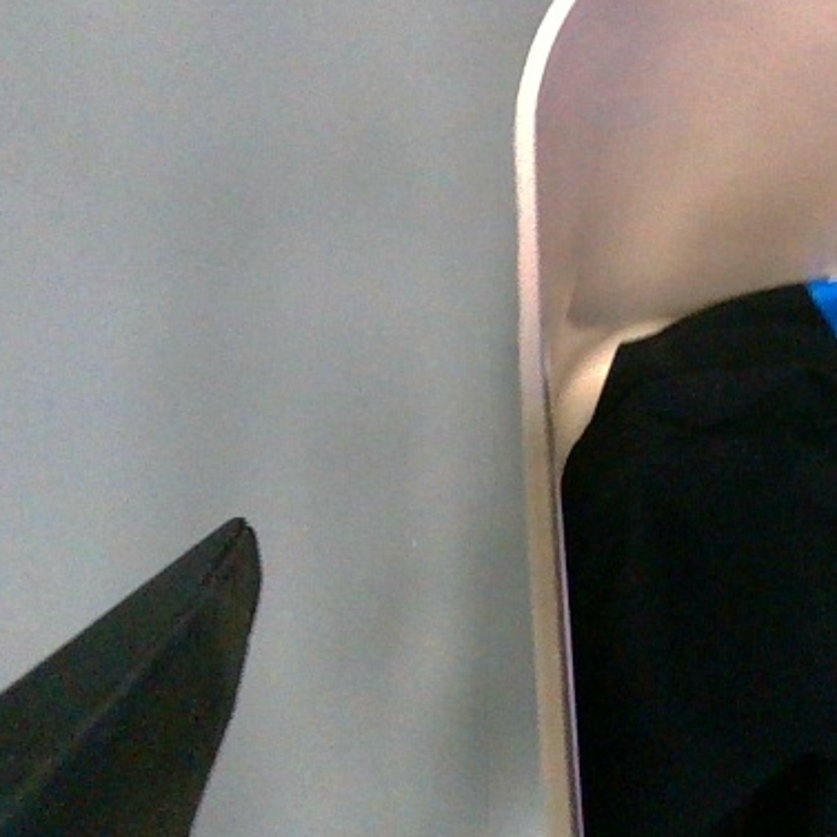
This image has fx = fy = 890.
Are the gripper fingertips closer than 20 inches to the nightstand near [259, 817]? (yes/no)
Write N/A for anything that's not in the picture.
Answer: N/A
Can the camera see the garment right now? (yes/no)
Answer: yes
